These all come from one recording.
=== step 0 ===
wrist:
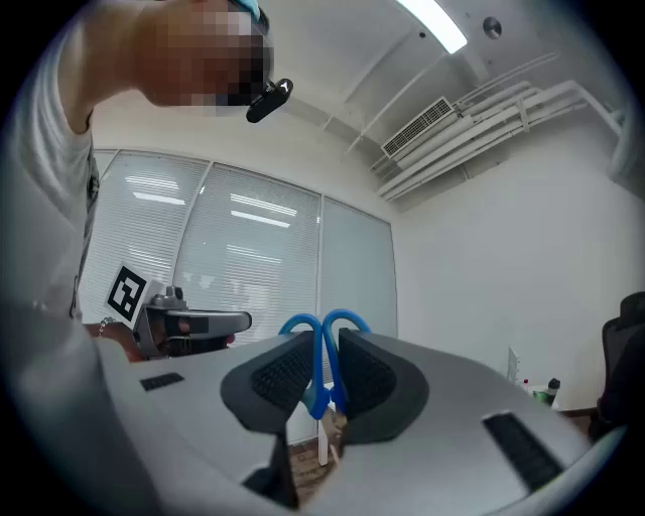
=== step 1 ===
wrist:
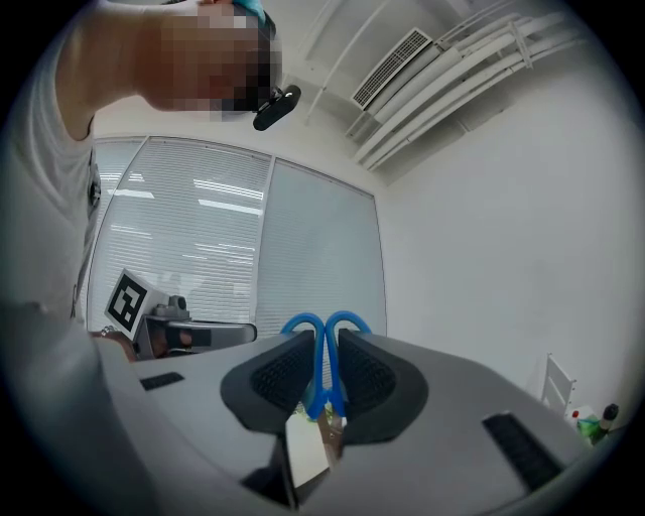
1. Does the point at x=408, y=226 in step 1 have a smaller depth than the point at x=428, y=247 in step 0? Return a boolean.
True
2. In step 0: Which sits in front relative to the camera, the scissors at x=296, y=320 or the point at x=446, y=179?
The scissors at x=296, y=320.
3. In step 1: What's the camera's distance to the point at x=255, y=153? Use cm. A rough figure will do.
Approx. 103 cm.
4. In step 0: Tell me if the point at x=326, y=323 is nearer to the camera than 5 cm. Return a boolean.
False
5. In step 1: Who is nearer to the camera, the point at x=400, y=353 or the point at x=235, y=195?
The point at x=400, y=353.
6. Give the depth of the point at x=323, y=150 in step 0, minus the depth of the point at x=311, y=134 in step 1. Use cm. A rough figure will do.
37 cm.
